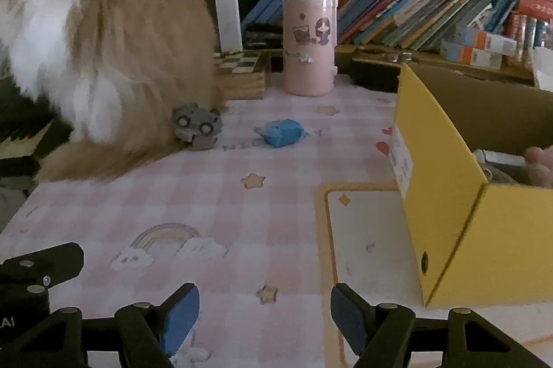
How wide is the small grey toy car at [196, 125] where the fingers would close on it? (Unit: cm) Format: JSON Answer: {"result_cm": 6.0}
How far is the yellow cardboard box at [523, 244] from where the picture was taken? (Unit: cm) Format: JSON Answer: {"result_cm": 16.8}
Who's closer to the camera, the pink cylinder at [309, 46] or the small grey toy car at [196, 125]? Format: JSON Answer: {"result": "small grey toy car"}
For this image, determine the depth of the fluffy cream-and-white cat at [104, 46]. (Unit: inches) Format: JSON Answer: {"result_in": 12.3}
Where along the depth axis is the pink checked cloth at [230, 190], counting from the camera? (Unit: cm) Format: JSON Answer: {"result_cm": 34.4}
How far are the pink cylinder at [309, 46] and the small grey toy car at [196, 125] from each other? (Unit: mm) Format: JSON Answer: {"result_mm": 223}
